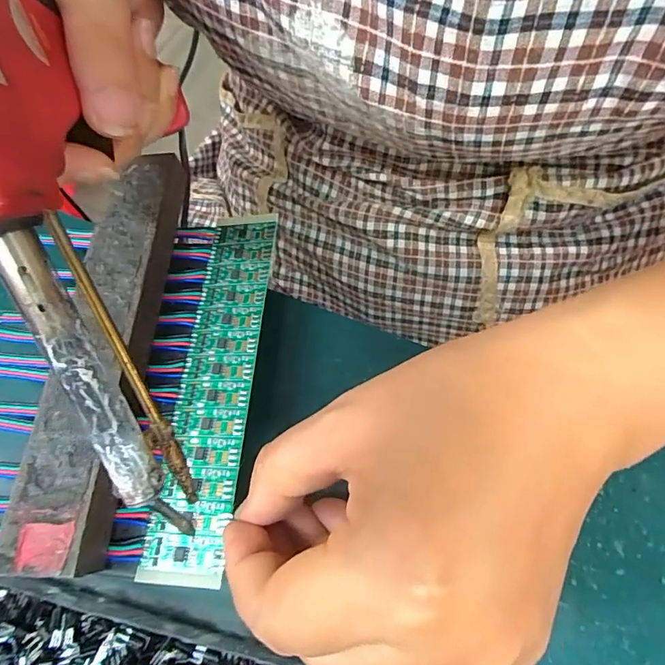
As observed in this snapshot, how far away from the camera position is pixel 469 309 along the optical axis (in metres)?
0.27

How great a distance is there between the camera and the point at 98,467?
168 millimetres

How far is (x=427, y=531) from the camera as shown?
0.332ft

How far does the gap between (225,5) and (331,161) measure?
0.316 ft

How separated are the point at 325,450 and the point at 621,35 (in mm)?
143

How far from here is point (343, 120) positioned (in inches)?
8.06

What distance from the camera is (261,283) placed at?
8.50 inches

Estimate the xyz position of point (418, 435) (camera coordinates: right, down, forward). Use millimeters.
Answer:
(21, 26, 115)

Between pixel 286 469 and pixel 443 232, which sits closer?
pixel 286 469

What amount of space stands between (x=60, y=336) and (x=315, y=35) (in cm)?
12.6

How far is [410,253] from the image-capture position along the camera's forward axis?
26.0cm

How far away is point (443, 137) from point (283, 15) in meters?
0.07

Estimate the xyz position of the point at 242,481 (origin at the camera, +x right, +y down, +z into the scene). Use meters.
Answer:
(-0.035, 0.057, 0.178)

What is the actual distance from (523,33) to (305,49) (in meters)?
0.07

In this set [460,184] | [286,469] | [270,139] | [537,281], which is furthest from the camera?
[270,139]

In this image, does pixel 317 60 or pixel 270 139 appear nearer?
pixel 317 60

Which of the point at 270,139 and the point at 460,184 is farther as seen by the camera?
the point at 270,139

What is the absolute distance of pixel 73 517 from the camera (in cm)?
16.0

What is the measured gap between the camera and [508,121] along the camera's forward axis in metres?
0.16

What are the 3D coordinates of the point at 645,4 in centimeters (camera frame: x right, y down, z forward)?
(8.1, -8.5, 12.1)

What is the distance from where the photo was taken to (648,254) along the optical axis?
0.27 m

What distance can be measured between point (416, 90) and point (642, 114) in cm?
7.2

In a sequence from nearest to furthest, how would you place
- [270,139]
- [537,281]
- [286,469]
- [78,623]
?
[286,469] → [78,623] → [537,281] → [270,139]
